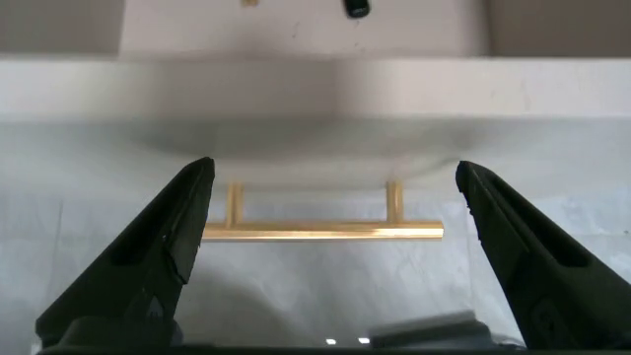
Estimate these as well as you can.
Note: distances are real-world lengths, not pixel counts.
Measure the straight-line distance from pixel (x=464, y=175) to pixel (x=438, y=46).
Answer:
8.5 inches
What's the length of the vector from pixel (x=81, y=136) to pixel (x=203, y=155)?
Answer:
1.5 inches
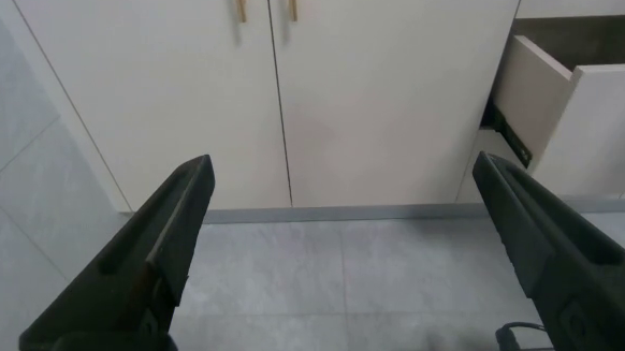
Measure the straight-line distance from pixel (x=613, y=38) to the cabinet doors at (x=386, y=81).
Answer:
16.9 inches
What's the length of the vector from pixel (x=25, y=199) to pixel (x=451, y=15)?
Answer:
31.1 inches
